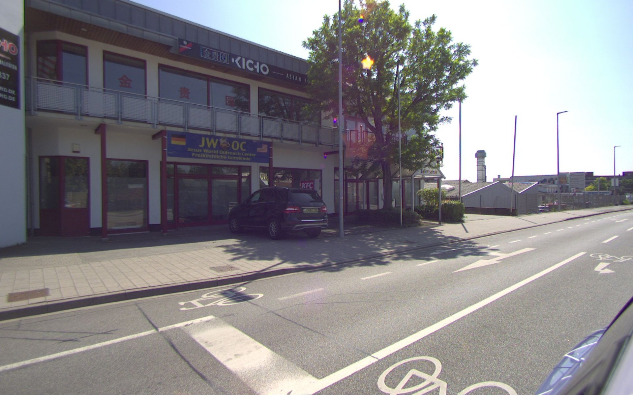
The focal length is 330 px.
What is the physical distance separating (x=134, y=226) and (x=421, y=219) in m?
14.4

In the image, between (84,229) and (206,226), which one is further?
(206,226)

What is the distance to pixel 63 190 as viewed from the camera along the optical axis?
38.4 feet

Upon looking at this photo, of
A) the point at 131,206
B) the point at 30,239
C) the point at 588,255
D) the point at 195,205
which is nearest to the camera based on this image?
the point at 588,255

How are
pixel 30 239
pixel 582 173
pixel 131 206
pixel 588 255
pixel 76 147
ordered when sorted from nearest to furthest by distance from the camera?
pixel 588 255 → pixel 30 239 → pixel 76 147 → pixel 131 206 → pixel 582 173

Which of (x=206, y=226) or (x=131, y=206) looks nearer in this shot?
(x=131, y=206)

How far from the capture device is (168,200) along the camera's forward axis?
552 inches

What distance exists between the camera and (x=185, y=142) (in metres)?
12.8

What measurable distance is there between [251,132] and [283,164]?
3.61m

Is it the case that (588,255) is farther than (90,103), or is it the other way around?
(90,103)

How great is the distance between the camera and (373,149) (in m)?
17.9

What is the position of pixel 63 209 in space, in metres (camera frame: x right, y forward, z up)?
(-8.88, 11.68, -0.56)

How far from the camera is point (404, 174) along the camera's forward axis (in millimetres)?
17074

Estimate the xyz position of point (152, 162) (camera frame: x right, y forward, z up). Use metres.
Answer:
(-6.61, 13.53, 1.23)

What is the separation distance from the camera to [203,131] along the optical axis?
1324cm

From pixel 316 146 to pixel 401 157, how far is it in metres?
4.48

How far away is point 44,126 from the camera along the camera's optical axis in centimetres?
1138

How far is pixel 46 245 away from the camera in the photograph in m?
9.48

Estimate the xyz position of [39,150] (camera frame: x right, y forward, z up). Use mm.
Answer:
(-9684, 11631, 1475)

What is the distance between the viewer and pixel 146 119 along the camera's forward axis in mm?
11815

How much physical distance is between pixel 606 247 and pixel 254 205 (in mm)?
11204

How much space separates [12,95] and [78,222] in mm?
4652

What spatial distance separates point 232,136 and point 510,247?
36.2 feet
